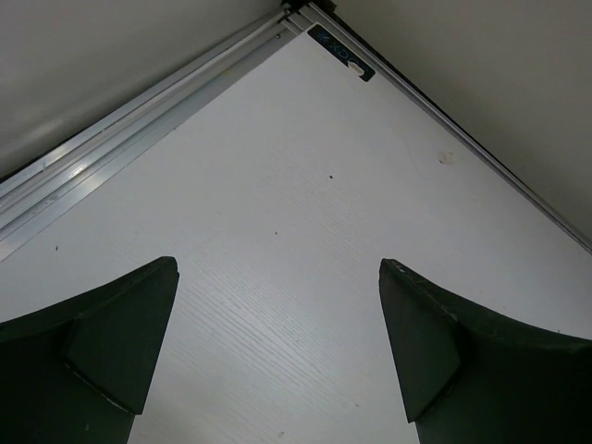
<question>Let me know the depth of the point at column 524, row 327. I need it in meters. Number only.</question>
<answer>0.078</answer>
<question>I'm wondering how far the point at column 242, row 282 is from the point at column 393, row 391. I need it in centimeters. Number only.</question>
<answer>17.7</answer>
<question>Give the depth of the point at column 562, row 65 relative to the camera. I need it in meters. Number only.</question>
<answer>0.449</answer>
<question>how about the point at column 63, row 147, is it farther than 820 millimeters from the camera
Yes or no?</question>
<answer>no</answer>
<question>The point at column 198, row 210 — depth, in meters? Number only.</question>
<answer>0.347</answer>
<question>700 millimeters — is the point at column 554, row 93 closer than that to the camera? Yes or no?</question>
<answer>yes</answer>
